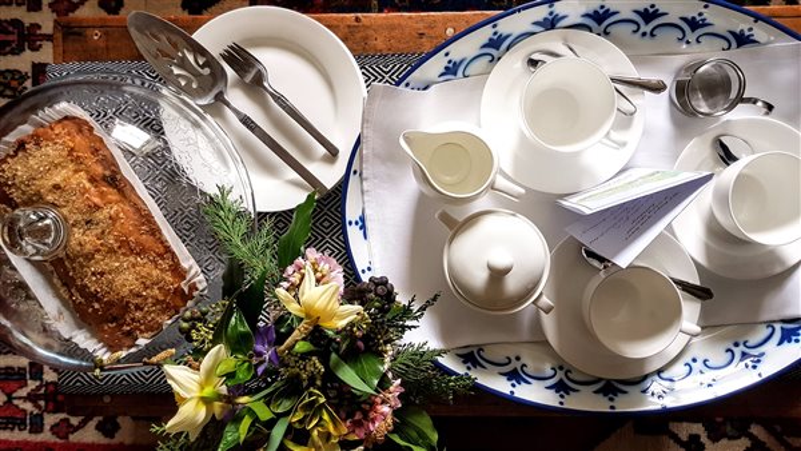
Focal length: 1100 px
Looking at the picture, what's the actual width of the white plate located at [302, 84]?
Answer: 0.198 m.
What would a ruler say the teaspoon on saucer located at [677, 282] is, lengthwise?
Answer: 0.135 m.
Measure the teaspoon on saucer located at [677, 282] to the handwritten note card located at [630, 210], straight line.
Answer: 0.136 m.
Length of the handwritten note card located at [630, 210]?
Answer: 0.134 m.
